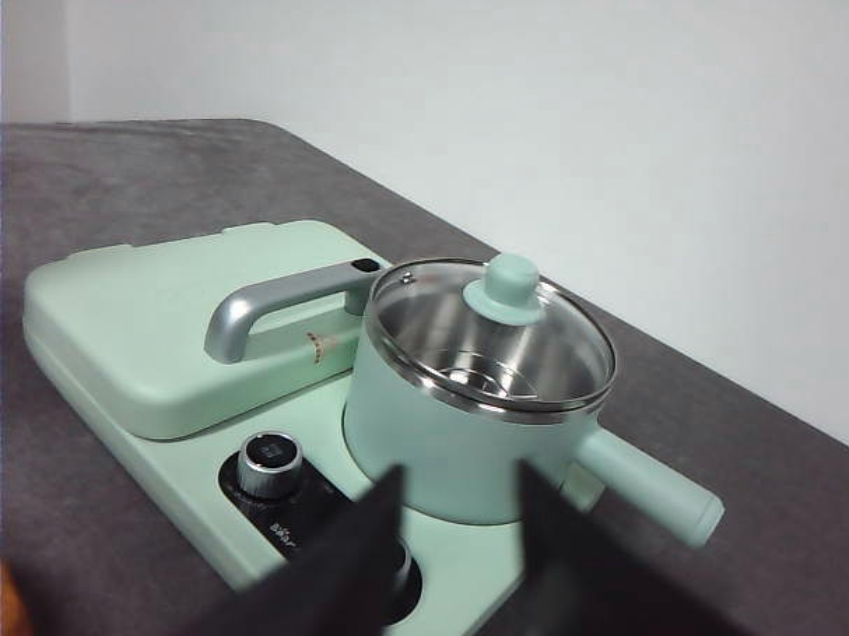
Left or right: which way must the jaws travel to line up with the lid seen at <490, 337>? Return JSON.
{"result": "right"}

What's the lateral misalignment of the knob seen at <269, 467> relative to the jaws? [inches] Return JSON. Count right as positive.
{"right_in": -4.0}

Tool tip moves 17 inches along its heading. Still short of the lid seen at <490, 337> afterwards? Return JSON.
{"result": false}

